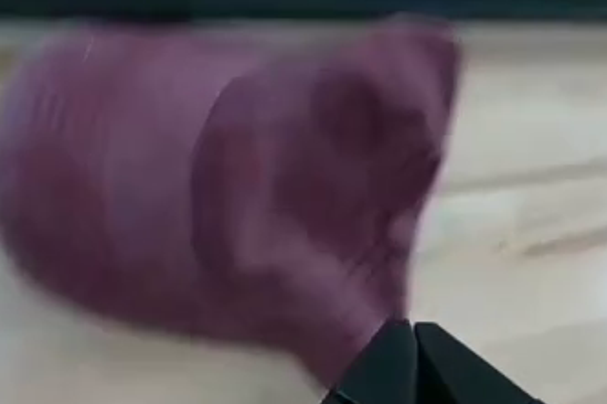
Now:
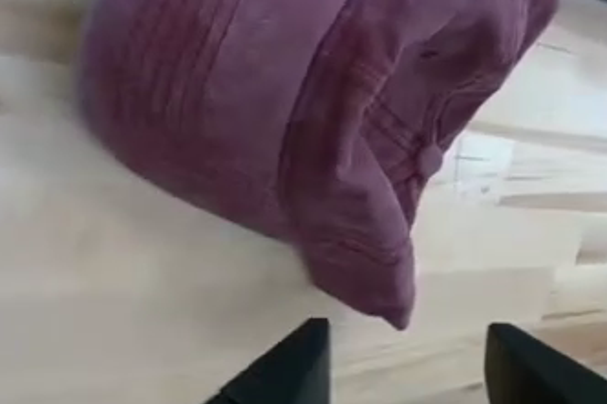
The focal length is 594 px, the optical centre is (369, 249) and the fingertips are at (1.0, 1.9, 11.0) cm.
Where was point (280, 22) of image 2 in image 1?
[146, 154]
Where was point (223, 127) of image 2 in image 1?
[133, 253]
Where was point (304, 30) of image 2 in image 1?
[175, 152]
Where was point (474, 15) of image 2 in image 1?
[348, 88]
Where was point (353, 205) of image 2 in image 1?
[279, 289]
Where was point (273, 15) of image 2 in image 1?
[138, 151]
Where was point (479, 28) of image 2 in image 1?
[364, 98]
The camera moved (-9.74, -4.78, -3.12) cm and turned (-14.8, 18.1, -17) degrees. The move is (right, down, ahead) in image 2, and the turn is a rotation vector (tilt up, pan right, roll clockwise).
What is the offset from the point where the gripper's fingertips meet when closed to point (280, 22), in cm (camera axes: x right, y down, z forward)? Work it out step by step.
Same point in image 1: (146, 154)
Lens distortion: small
Corrected for the turn = (146, 154) rotated by (14.8, -18.1, 17) degrees = (-65, -168)
Shift in x = -65 - 280 = -345 px
Pixels from centre = -65 - 369 = -434 px
Depth = (focal length × move right - pixels from centre × move ahead) / shift = (594 × (-9.74) - (-434) × (-3.12)) / (-345) = (-5785.56 - 1354.08) / (-345) = -7139.64 / (-345) = 20.7 cm
Right of the camera = (x - centre x) × depth / focal length = (280 - 369) × 20.7 / 594 = -3.1 cm
Down from the camera = (y - centre y) × depth / focal length = (22 - 249) × 20.7 / 594 = -7.9 cm
Offset = (right, down, depth) - fingertips = (-3.1, -7.9, 20.7) - (1.0, 1.9, 11.0) = (-4.1, -9.8, 9.7) cm
If I closed now, would that point be between the fingertips? no
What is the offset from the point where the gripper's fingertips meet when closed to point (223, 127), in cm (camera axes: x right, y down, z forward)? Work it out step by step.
Same point in image 1: (133, 253)
Lens distortion: small
Corrected for the turn = (133, 253) rotated by (14.8, -18.1, 17) degrees = (-106, -42)
Shift in x = -106 - 223 = -329 px
Pixels from centre = -106 - 369 = -475 px
Depth = (focal length × move right - pixels from centre × move ahead) / shift = (594 × (-9.74) - (-475) × (-3.12)) / (-329) = (-5785.56 - 1482) / (-329) = -7267.56 / (-329) = 22.1 cm
Right of the camera = (x - centre x) × depth / focal length = (223 - 369) × 22.1 / 594 = -5.4 cm
Down from the camera = (y - centre y) × depth / focal length = (127 - 249) × 22.1 / 594 = -4.5 cm
Offset = (right, down, depth) - fingertips = (-5.4, -4.5, 22.1) - (1.0, 1.9, 11.0) = (-6.4, -6.4, 11.1) cm
If I closed now, would that point be between the fingertips? no
